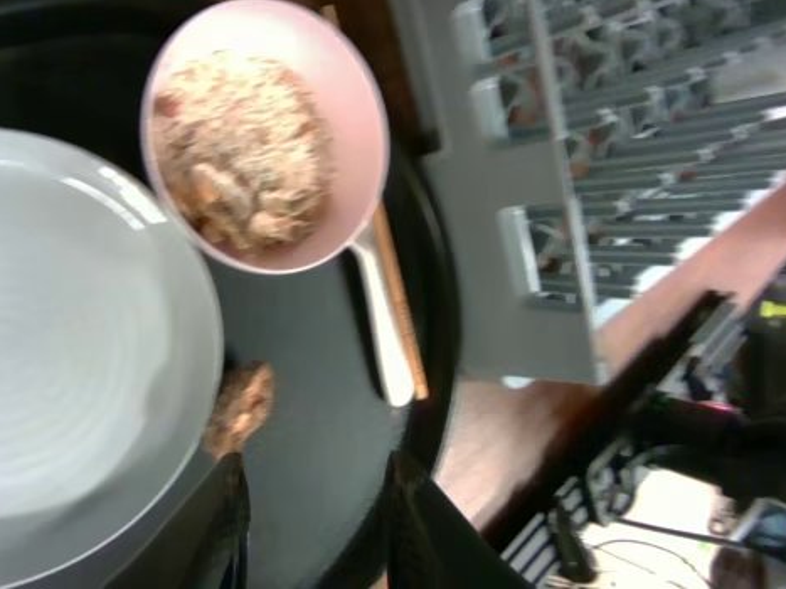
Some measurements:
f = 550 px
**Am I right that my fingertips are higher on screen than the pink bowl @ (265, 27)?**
no

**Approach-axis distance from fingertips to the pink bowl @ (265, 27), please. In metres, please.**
approx. 0.21 m

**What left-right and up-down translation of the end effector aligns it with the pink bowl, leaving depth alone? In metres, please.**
0.03 m to the left, 0.07 m up

